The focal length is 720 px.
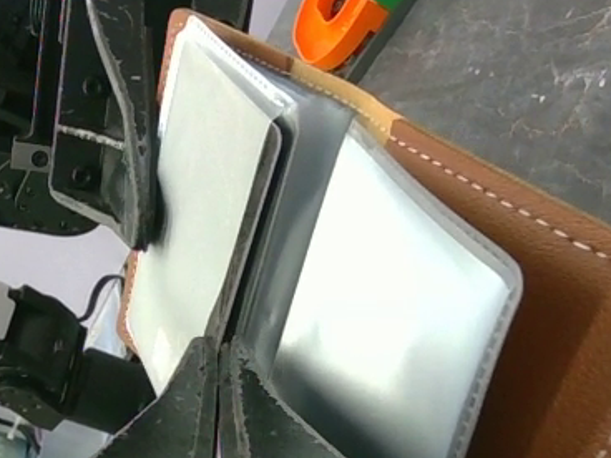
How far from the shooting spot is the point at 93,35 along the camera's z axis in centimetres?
23.5

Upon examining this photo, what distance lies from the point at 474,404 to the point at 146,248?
0.370 ft

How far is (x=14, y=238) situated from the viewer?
822 millimetres

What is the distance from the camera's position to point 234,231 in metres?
0.141

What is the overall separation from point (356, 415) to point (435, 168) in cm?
4.1

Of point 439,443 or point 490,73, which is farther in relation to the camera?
point 490,73

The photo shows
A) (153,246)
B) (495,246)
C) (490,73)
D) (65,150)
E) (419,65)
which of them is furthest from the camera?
(419,65)

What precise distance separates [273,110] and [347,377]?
49 millimetres

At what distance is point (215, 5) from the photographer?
0.770 feet

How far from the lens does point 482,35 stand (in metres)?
0.401

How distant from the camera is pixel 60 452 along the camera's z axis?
0.769m

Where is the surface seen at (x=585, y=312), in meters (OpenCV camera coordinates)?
(0.032, 0.010, 0.087)

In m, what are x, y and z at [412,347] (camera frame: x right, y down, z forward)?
(0.015, 0.017, 0.103)

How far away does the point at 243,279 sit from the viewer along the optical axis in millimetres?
137

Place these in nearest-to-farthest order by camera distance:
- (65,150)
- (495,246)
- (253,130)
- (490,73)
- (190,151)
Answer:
(495,246) < (253,130) < (190,151) < (65,150) < (490,73)

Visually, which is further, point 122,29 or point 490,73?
point 490,73

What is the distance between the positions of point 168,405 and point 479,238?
0.159 ft

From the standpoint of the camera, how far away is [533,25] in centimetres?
36.5

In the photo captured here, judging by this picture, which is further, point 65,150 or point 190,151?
point 65,150

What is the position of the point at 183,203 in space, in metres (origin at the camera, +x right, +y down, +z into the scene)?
(-0.030, -0.006, 0.172)

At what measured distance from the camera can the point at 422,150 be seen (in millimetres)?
112

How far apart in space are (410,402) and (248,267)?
45mm
